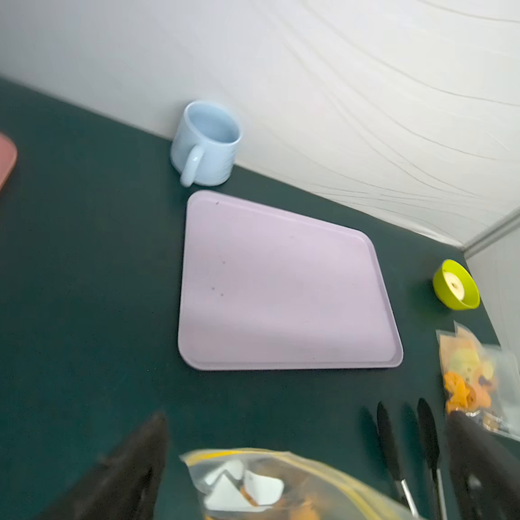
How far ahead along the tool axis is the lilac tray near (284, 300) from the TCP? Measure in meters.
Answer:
0.338m
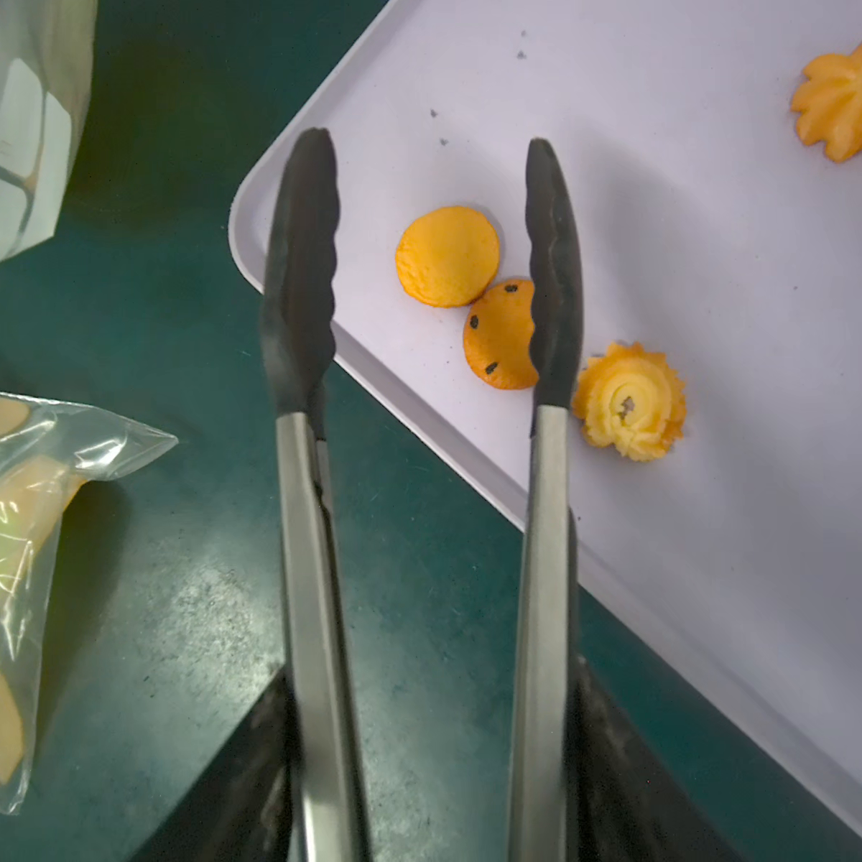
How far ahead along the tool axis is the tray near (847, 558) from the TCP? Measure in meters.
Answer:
0.070m
